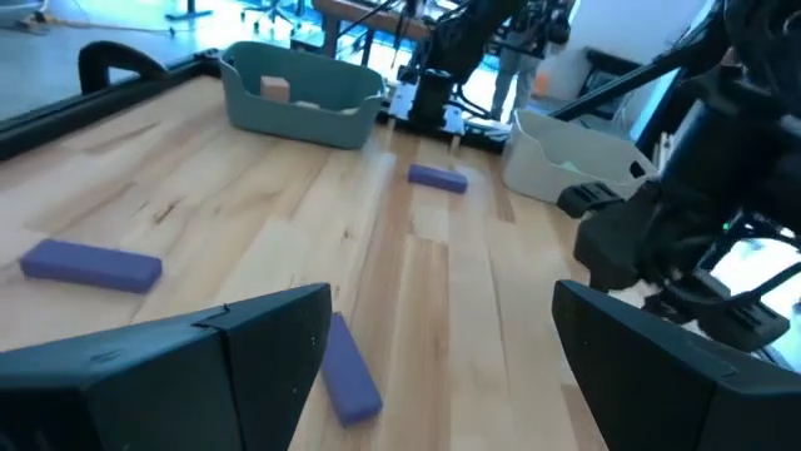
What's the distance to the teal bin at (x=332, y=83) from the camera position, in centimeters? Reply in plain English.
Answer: 59.8 cm.
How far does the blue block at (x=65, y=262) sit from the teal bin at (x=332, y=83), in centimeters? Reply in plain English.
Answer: ~42.6 cm
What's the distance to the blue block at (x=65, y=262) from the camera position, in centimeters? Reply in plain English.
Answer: The depth is 26.3 cm.
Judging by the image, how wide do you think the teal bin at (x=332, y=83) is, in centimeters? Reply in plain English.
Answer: I'd put it at 18.5 cm.
